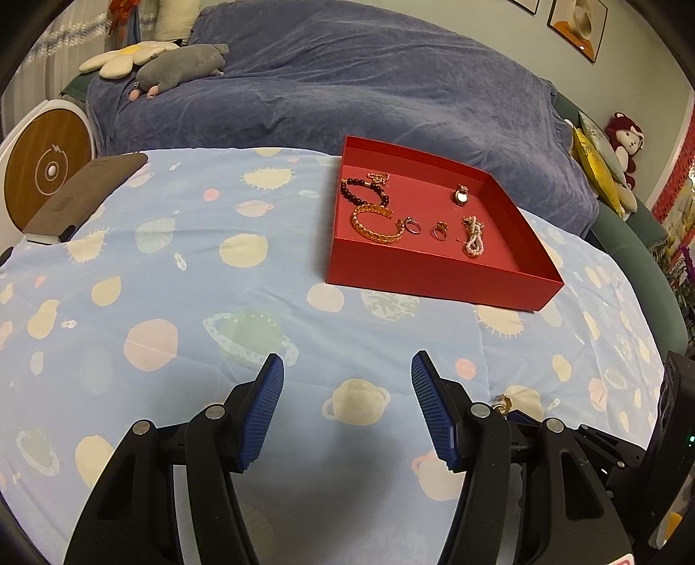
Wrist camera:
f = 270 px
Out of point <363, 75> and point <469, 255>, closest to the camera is point <469, 255>.
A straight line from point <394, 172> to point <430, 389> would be 36.0 cm long.
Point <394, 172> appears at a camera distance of 37.7 cm.
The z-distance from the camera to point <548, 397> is 18.9 cm.
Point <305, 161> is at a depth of 35.6 cm.
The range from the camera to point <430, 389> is 9.3 cm.
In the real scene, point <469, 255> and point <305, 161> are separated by 26.0 cm, point to point.
